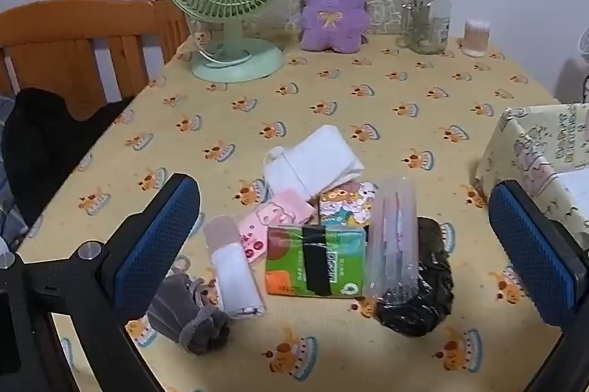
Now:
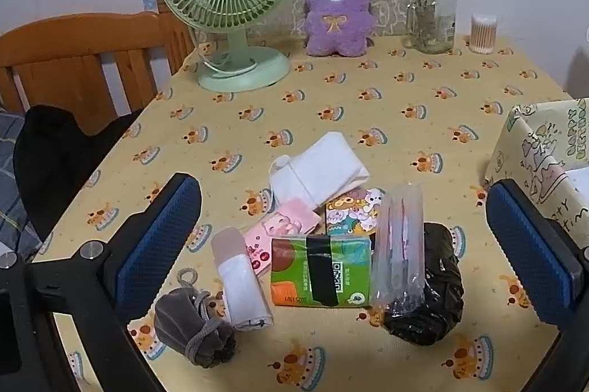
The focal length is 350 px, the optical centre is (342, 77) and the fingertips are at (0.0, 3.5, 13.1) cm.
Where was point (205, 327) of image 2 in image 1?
[200, 314]
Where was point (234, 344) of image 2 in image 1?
[228, 332]
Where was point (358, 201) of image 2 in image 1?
[352, 194]
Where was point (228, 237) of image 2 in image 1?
[221, 226]
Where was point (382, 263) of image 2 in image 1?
[376, 255]
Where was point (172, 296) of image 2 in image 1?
[167, 282]
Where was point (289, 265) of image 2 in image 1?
[284, 254]
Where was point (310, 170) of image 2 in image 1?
[305, 161]
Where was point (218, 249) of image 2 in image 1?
[211, 237]
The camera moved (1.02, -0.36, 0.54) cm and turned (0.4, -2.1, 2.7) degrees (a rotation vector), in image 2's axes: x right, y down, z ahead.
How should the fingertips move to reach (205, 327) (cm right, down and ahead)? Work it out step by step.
Match in image 1: (200, 314)
Lens distortion: too large to triangulate
Estimated depth ≈ 16.7 cm
Right of the camera ≈ -8.6 cm
Down from the camera ≈ 15.8 cm
Offset = (right, down, depth) − fingertips = (-8.6, 15.8, 16.7) − (0.0, 3.5, 13.1) = (-8.6, 12.3, 3.6) cm
Is that point where the fingertips would close? no
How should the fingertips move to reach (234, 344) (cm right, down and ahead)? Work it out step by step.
Match in image 1: (228, 332)
Lens distortion: too large to triangulate
Estimated depth ≈ 17.5 cm
Right of the camera ≈ -7.2 cm
Down from the camera ≈ 17.8 cm
Offset = (right, down, depth) − fingertips = (-7.2, 17.8, 17.5) − (0.0, 3.5, 13.1) = (-7.2, 14.3, 4.4) cm
Is that point where the fingertips would close? no
